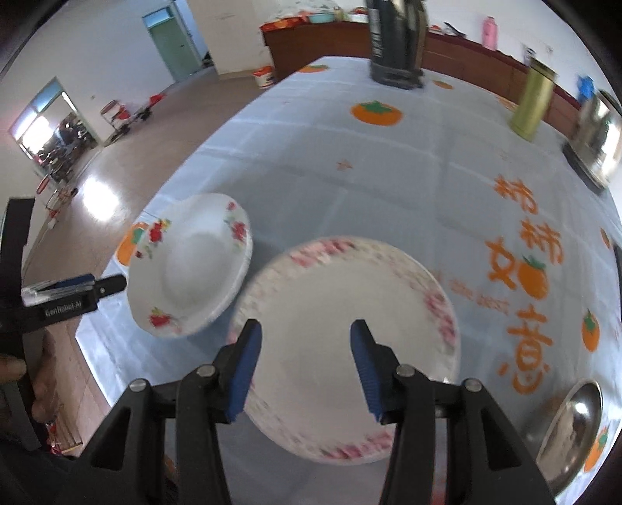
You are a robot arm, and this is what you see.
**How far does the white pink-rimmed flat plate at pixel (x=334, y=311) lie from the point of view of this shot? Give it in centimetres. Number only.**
20.2

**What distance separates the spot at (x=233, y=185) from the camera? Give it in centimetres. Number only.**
30.6

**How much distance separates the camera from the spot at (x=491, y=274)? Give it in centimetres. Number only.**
18.8

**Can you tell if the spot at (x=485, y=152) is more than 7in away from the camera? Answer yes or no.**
Yes.

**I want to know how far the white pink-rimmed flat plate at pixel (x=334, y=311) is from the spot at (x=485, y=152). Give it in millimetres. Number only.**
341

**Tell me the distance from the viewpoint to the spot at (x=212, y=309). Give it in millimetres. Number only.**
202

